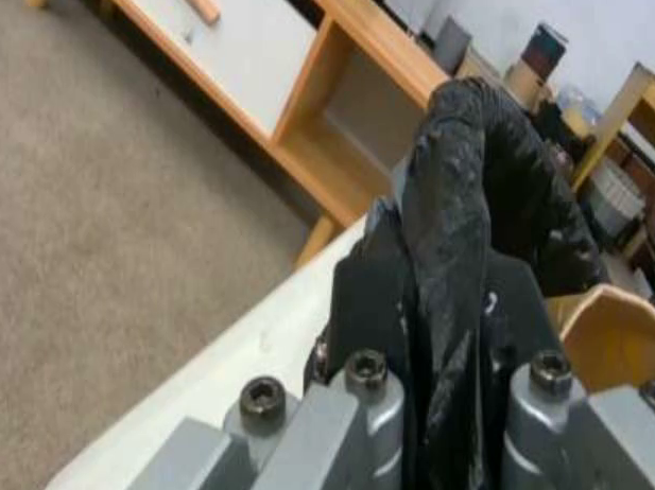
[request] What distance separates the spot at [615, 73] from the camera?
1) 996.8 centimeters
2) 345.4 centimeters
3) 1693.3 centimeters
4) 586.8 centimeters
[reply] 2
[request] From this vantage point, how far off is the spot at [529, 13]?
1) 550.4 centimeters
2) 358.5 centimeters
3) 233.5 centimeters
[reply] 2
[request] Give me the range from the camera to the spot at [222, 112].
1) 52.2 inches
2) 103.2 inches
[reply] 1
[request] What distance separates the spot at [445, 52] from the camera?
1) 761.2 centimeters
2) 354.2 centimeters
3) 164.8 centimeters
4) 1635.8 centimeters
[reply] 2
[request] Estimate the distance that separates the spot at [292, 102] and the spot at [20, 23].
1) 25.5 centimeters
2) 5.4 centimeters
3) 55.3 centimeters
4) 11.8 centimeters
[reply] 3
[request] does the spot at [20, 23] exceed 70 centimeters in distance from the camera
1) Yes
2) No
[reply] 1
